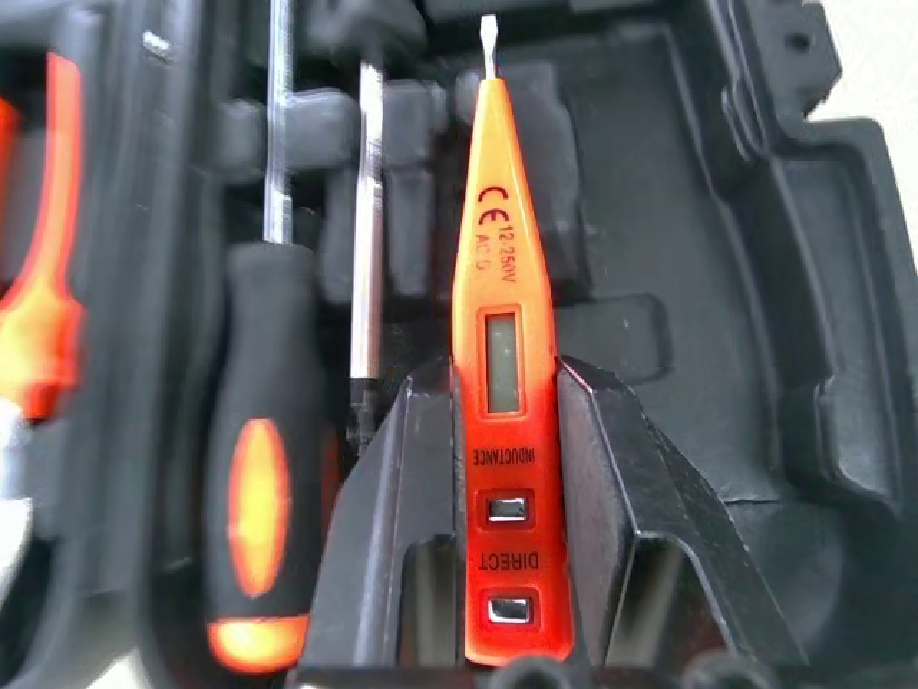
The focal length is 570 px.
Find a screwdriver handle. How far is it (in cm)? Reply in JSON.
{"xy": [260, 504], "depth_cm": 10.2}
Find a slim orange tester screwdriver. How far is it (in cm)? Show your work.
Position in the image: (504, 260)
Edge pixels: (451, 343), (555, 339)
Span in pixels = sqrt((555 - 451)**2 + (343 - 339)**2) = 104 px
True span ~ 1.7 cm
Distance from the camera = focal length * true span / span in pixels = 570 * 1.7 / 104 = 9.3 cm
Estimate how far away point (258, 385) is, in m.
0.110
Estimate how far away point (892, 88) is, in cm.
13.4
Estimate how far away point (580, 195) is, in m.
0.116
